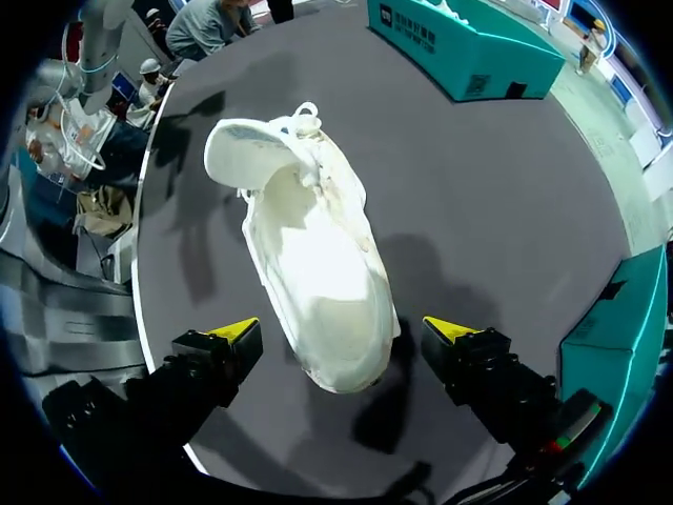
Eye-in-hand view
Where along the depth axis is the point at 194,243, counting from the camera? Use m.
0.269 m.

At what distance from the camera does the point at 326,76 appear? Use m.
0.320 m.

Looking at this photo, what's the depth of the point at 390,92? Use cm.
29.1 cm.

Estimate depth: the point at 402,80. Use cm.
29.7 cm.

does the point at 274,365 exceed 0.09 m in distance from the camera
Yes.

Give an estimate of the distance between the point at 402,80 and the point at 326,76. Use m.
0.134 m.

